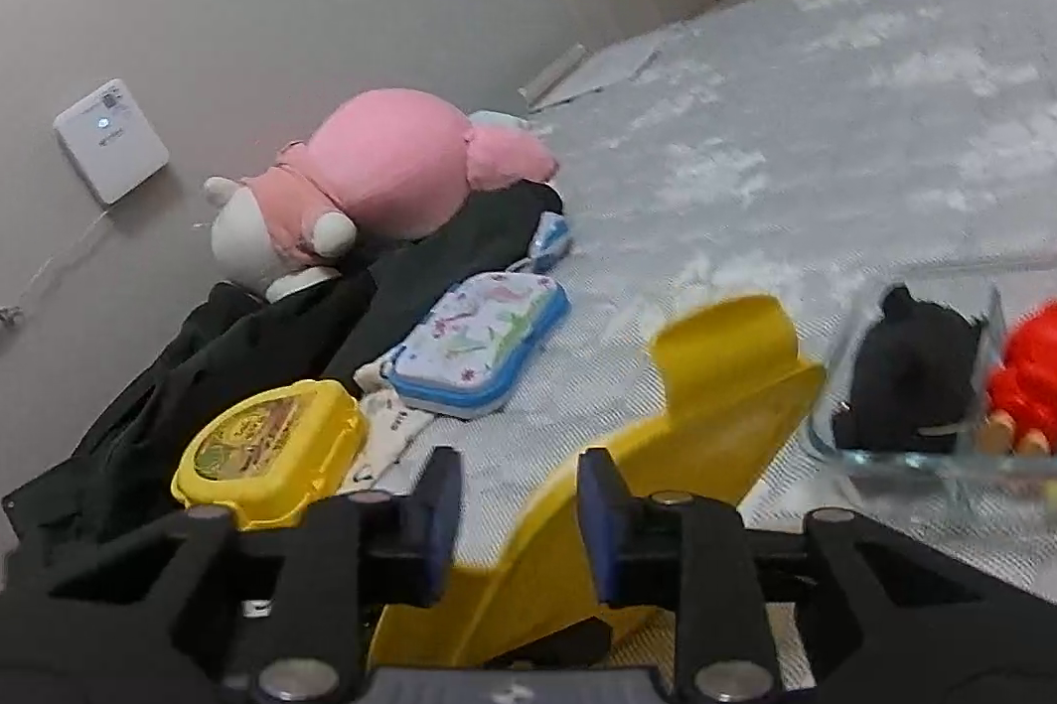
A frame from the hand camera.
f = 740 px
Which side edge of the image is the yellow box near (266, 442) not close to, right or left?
right
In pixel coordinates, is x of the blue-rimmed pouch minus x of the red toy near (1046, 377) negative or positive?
negative
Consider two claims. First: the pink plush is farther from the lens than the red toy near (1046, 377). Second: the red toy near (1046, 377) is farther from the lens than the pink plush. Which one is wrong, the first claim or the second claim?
the second claim
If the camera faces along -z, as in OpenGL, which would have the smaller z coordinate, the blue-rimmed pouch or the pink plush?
the pink plush
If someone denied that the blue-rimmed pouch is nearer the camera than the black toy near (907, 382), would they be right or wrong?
right
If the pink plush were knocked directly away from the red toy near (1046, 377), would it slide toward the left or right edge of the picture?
left
